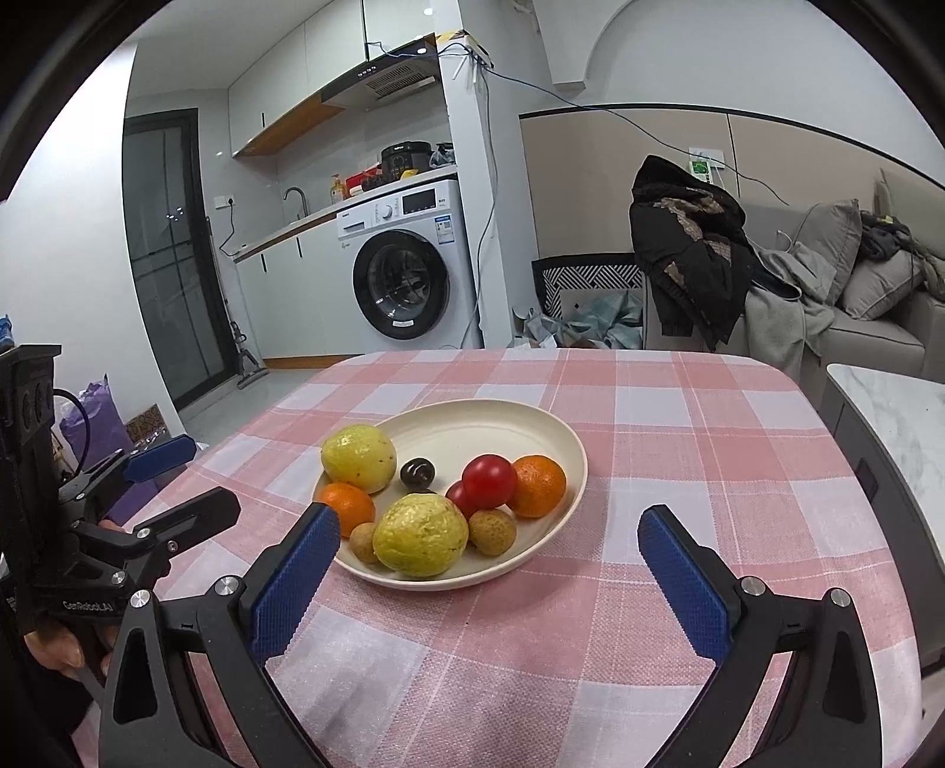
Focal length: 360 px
**Question:** Along the camera's depth axis, is the orange at 543,484 farther or closer than the cream plate at 454,433?
**Answer:** closer

**Question:** Assess: is the red tomato at 490,481 too wide for a finger spread of 0.01 meters? Yes or no?
**Answer:** Yes

**Question:** To head to the orange at 543,484, should the washing machine at 405,244 move down or up in the image?
**Answer:** down

**Question:** width of the orange at 543,484 less than 0.061 meters? Yes or no?
**Answer:** Yes

**Question:** In the image, does the washing machine at 405,244 appear up or down from the cream plate at 454,433?
**Answer:** up

**Question:** Would you say the red tomato at 490,481 is closer to the viewer than the cream plate at 454,433, or farther from the viewer?
**Answer:** closer

